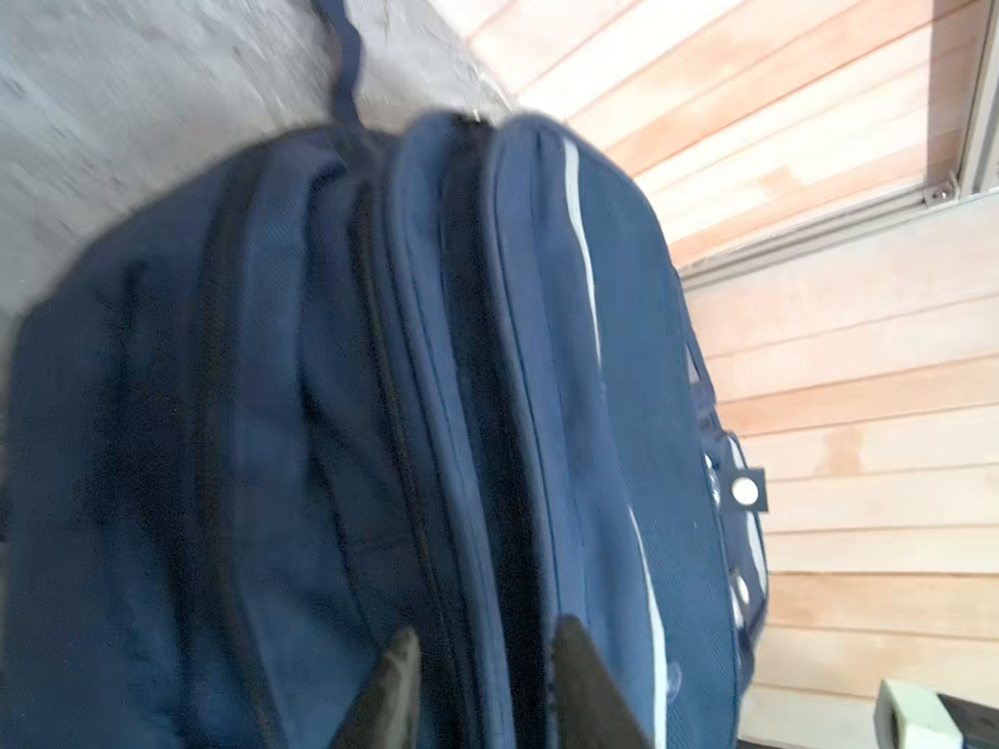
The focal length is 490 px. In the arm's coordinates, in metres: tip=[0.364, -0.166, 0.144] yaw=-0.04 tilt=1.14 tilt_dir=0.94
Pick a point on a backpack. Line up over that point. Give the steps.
Backpack: pixel (360, 415)
Spot straight below the gripper: (441, 642)
Gap right in the picture ≈ -0.015 m
Gap up in the picture ≈ 0.044 m
Picture right, in the arm's axes = (cos(yaw), sin(yaw)) = (cos(-0.04), sin(-0.04)) = (0.999, -0.040)
Picture up, in the arm's axes = (-sin(yaw), cos(yaw)) = (0.040, 0.999)
Move = gap right * picture right + gap up * picture up = -0.015 * (0.999, -0.040) + 0.044 * (0.040, 0.999) = (-0.013, 0.045) m
Goal = tip + move = (0.364, -0.166) + (-0.013, 0.045) = (0.351, -0.121) m
Distance to move = sqrt((-0.013)^2 + 0.045^2) = 0.047 m
Lined up before moving (within 0.02 m)? 0.047 >= 0.02, so no
